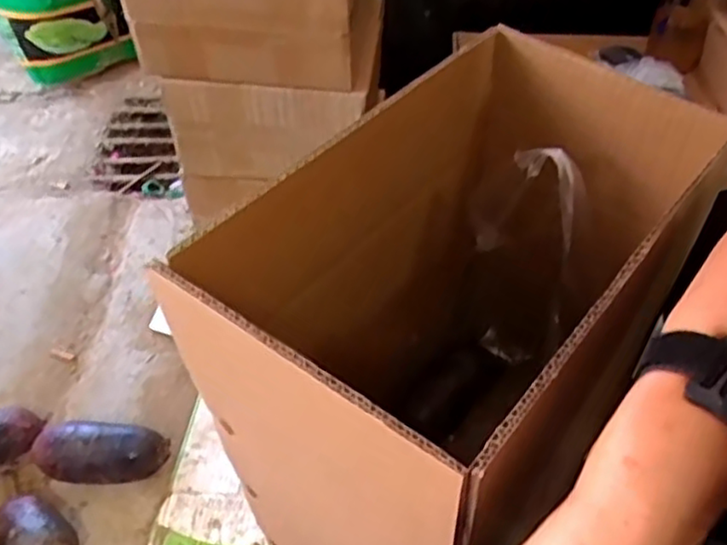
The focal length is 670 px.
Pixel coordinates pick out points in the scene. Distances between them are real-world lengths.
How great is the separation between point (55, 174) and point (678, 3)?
1102 mm

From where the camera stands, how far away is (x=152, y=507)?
2.672 feet

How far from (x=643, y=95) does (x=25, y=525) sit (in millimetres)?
736

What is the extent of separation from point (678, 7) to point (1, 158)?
120.6 cm

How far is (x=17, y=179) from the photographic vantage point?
4.337ft

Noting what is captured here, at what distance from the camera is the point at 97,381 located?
3.077 feet

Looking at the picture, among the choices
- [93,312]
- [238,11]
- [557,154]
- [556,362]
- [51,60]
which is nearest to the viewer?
[556,362]

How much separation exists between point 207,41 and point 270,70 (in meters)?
0.075

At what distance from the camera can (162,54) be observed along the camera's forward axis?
836 mm

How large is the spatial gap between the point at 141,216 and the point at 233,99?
0.411m

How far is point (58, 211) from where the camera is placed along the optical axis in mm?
1188

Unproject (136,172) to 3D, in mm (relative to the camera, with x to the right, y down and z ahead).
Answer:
(-414, -184, 1334)

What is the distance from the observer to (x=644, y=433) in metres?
0.221

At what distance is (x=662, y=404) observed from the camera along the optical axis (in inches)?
8.97

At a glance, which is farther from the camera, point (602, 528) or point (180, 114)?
point (180, 114)

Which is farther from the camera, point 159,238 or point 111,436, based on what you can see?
point 159,238

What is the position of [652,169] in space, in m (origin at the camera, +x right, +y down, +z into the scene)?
(0.213, -0.075, 0.476)

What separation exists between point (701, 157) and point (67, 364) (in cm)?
85.6

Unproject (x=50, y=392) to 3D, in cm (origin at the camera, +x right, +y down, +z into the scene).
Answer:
(-41.1, 16.3, 95.1)

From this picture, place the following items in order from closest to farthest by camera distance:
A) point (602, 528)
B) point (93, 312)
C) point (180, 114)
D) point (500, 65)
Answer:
point (602, 528), point (500, 65), point (180, 114), point (93, 312)

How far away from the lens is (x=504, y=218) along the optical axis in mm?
540

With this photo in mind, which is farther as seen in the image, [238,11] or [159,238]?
[159,238]

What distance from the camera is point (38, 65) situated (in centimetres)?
140.8
